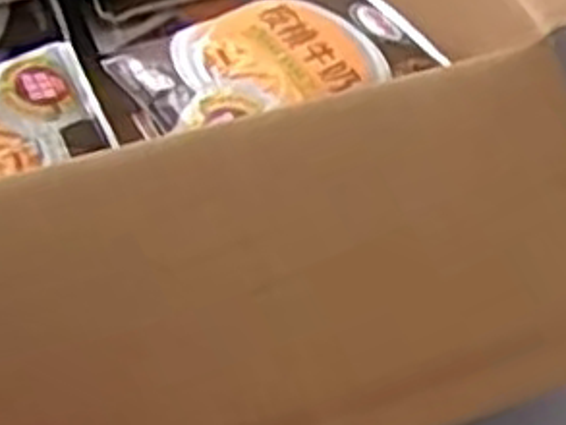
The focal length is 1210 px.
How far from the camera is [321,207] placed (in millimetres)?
442

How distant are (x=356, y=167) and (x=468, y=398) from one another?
0.307ft

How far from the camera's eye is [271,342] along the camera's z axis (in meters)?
0.429

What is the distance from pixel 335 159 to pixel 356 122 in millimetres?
17

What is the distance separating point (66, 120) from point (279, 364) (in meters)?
0.149

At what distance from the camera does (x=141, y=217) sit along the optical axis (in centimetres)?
42.7

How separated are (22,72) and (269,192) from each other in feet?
0.467

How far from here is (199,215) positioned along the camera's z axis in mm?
433

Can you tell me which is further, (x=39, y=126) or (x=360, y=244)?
(x=39, y=126)

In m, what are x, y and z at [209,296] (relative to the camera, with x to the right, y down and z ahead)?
(-0.026, 0.030, 0.427)

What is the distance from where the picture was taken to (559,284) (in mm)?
464

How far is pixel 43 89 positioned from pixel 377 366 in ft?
0.629

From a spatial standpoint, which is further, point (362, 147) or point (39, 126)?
point (39, 126)

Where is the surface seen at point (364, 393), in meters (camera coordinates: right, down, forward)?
(0.029, 0.064, 0.428)

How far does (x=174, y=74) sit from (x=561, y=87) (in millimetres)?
167

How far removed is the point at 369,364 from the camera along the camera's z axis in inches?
16.99

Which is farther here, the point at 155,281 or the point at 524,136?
the point at 524,136

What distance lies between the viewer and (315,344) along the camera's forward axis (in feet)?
1.414

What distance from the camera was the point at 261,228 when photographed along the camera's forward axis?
43.8 cm

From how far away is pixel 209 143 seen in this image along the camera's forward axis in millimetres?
442

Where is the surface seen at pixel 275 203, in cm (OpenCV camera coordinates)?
(-0.3, -0.3, 44.1)
